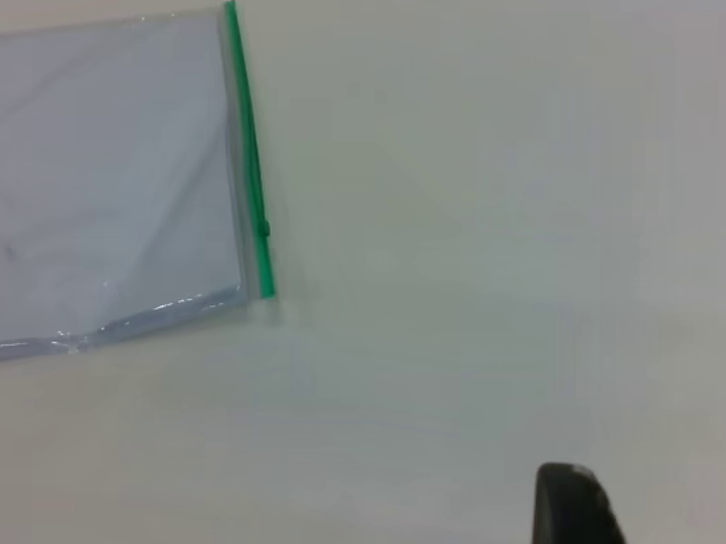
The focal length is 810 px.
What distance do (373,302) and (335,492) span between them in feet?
0.43

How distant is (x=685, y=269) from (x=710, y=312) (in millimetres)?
35

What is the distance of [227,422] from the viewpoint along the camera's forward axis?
502 mm

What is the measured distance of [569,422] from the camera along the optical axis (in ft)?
1.65

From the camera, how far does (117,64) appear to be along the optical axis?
2.177 ft

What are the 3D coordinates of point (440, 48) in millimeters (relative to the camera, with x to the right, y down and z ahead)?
(64, -184, 681)

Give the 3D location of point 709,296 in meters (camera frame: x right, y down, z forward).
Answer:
(0.234, 0.017, 0.553)

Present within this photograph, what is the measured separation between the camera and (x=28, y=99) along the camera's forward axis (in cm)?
64.2

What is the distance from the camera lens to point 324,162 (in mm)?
613

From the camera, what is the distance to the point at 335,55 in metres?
0.68

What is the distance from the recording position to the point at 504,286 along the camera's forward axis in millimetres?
556

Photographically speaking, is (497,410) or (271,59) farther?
(271,59)

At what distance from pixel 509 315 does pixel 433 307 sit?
0.05 meters

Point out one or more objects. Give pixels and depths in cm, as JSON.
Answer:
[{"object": "bag", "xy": [82, 170], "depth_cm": 60.3}]

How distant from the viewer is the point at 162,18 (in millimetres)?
696

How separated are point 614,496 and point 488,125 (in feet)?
0.97

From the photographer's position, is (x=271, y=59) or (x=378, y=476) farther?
(x=271, y=59)
